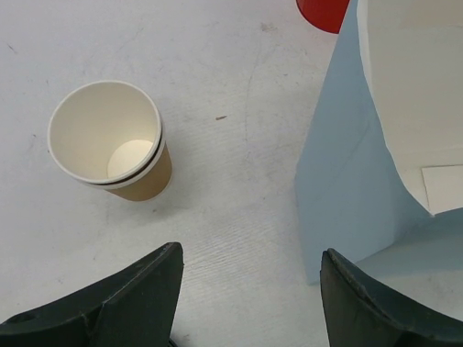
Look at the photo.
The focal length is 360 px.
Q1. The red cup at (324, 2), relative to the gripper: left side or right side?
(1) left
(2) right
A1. 2

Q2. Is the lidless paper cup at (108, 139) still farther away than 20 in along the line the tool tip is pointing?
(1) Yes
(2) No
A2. 2

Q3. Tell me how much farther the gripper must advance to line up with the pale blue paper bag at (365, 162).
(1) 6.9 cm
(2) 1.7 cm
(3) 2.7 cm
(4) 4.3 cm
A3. 3

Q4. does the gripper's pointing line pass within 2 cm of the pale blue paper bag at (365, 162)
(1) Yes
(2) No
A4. 2

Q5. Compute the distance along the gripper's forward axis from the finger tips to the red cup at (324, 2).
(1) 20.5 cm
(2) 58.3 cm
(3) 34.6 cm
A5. 3

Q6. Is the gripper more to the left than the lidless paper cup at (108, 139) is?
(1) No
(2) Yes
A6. 1

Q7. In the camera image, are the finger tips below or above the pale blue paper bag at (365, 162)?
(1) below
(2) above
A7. 1

